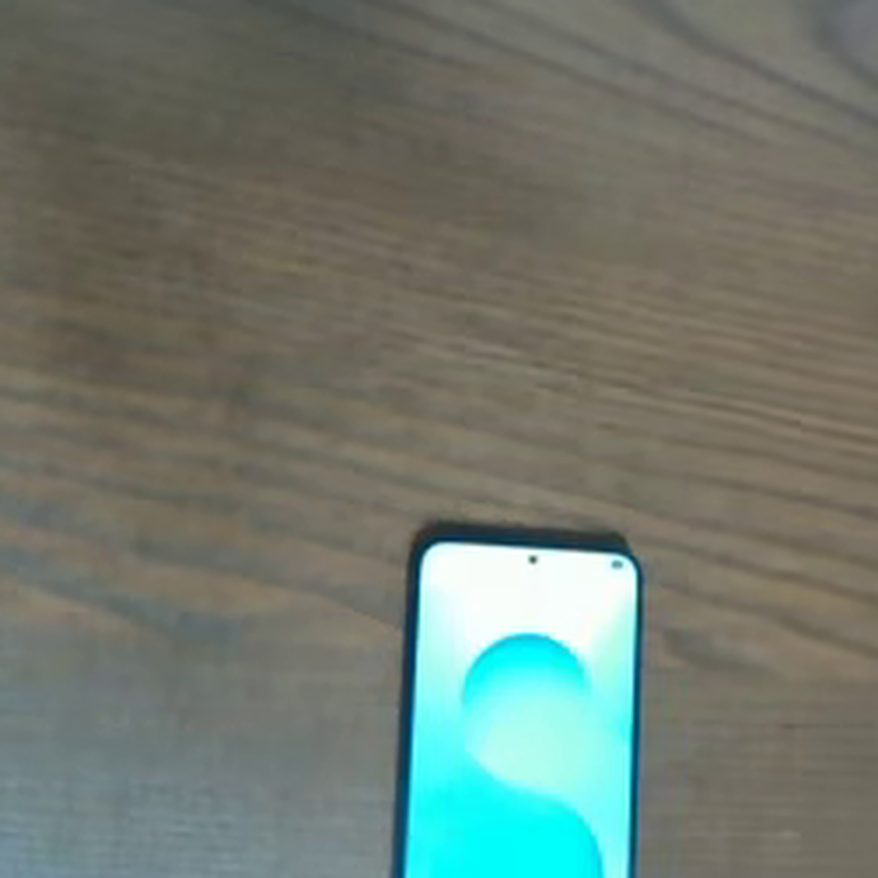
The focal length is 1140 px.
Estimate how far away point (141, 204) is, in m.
0.334
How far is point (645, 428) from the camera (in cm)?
38.0
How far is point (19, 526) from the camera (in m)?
0.312
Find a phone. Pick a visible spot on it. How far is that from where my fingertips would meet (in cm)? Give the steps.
Where the fingertips would meet: pixel (464, 860), depth ≈ 9.5 cm
Phone: pixel (522, 631), depth ≈ 34.9 cm
Ahead = object depth - fingertip depth = 34.9 - 9.5 = 25.4 cm
Right of the fingertips ≈ 1.5 cm
Down from the fingertips ≈ 1.9 cm
Straight-line distance = sqrt(ahead^2 + right^2 + down^2) = sqrt(25.4^2 + 1.5^2 + 1.9^2) = 25.5 cm
